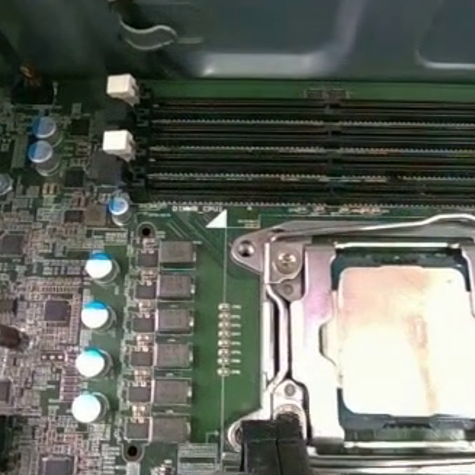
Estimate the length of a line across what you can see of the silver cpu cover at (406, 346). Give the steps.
Real size ≈ 7.4 cm
Endpoints: (406, 222), (406, 472)
Size in the image = 472 - 222 = 250 px
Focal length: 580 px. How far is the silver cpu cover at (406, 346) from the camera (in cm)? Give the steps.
Depth = focal length · real size / size in the image = 580 · 7.4 / 250 = 17.2 cm
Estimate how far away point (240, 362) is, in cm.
17.3
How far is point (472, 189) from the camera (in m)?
0.188
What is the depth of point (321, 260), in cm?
17.6
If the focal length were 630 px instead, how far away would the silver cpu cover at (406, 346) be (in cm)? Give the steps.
Depth = focal length · real size / size in the image = 630 · 7.4 / 250 = 18.6 cm
